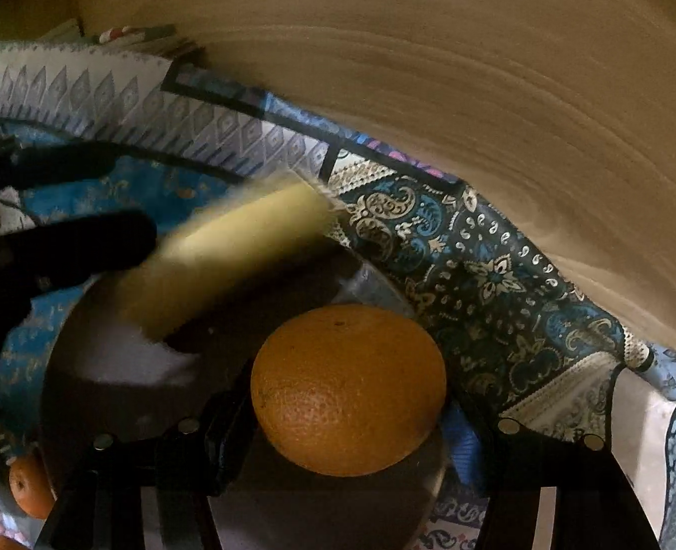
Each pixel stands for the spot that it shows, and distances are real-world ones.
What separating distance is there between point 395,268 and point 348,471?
0.130 m

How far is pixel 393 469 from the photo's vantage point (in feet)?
0.326

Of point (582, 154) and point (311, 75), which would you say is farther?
point (311, 75)

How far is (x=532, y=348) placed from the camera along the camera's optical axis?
158mm

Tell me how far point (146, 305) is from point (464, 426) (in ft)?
0.404

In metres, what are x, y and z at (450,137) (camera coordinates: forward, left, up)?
(0.150, -0.061, 0.076)

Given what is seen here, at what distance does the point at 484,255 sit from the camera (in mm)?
160

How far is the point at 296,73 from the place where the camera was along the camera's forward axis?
0.540 ft

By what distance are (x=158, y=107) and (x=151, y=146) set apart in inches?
1.03

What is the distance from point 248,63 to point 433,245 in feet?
0.578

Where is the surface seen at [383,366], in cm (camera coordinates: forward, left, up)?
(7.3, -1.1, -2.2)

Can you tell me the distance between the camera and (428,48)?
0.120 meters

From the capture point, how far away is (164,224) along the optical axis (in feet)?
0.623

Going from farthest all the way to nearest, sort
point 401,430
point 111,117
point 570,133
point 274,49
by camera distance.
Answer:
point 274,49 > point 111,117 > point 570,133 > point 401,430

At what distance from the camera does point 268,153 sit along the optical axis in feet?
0.605

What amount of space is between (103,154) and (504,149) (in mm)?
234

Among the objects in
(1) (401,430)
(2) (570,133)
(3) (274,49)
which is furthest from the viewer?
(3) (274,49)

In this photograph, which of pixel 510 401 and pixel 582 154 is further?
pixel 510 401

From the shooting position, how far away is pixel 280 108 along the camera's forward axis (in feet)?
0.567

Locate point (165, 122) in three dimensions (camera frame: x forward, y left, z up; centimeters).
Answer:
(15.2, 10.6, 9.5)

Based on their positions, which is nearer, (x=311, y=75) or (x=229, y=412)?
(x=229, y=412)

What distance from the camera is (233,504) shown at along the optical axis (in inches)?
3.67

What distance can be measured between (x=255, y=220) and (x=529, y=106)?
0.140 meters
